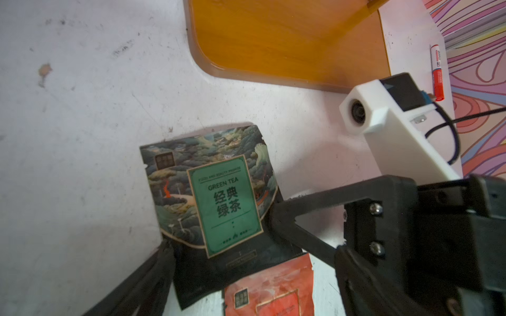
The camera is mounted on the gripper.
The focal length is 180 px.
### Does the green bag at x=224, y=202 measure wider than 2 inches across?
Yes

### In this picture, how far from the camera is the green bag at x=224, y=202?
The camera's distance to the green bag at x=224, y=202 comes out to 4.3 inches.

